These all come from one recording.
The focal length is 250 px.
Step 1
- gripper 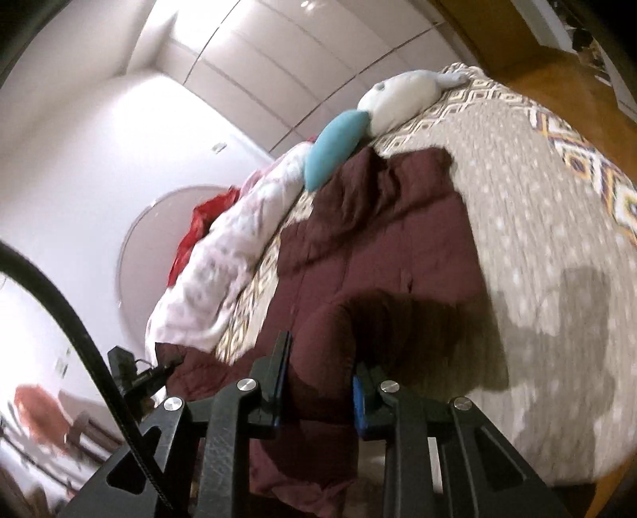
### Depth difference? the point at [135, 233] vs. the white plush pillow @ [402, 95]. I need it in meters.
0.613

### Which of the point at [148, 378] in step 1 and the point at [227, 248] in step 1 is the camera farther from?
point at [227, 248] in step 1

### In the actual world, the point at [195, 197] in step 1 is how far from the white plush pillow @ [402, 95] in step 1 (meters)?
1.601

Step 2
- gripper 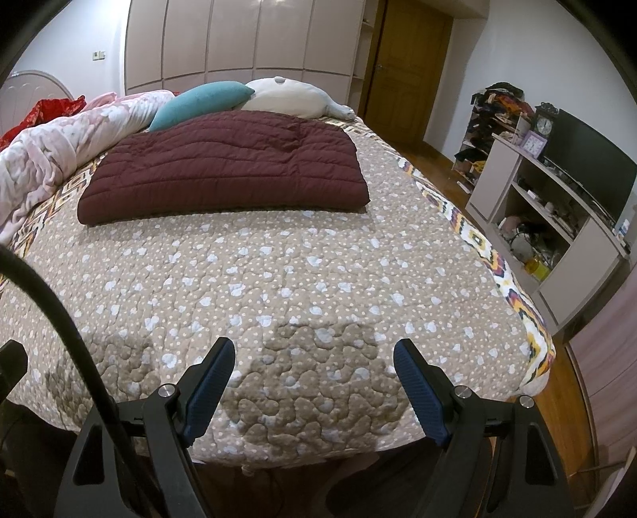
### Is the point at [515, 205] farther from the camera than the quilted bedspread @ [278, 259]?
Yep.

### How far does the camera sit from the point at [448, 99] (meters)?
2.058

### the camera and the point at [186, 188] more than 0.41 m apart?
Nope.

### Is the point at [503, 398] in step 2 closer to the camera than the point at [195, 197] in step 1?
Yep.

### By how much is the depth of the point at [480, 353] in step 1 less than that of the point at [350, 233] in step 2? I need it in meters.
0.120

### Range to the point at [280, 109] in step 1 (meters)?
1.953

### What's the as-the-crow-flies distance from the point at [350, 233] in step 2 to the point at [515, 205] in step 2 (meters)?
1.647

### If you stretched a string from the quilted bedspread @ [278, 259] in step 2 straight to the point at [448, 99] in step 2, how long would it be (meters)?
3.222

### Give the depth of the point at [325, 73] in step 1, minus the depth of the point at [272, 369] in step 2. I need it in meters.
1.376

